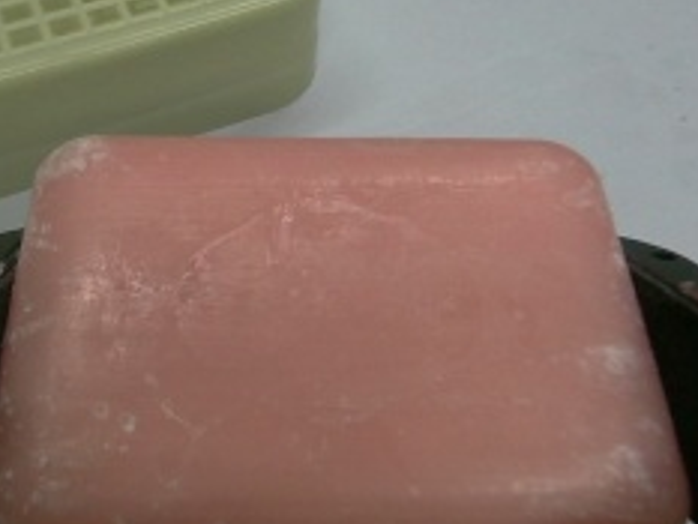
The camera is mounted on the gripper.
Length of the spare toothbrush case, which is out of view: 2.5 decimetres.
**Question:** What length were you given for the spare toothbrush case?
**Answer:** 2.5 decimetres

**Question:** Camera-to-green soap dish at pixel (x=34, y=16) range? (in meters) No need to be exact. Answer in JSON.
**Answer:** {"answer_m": 0.14}

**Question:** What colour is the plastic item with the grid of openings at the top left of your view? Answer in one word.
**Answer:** Green

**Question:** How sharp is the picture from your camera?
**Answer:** Slightly soft and grainy

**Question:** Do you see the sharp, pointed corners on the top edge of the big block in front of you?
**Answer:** No, the block's top corners are rounded.

